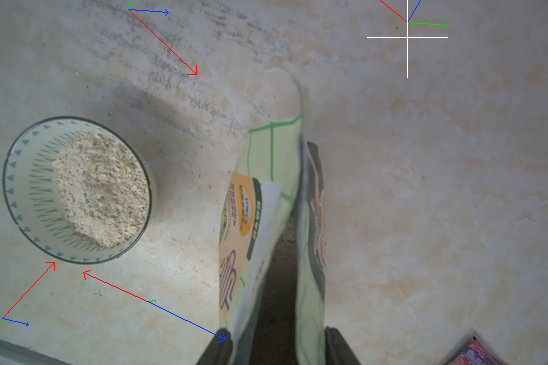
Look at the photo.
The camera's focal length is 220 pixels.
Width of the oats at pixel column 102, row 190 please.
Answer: 80 millimetres
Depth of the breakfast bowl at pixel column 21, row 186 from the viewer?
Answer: 186 millimetres
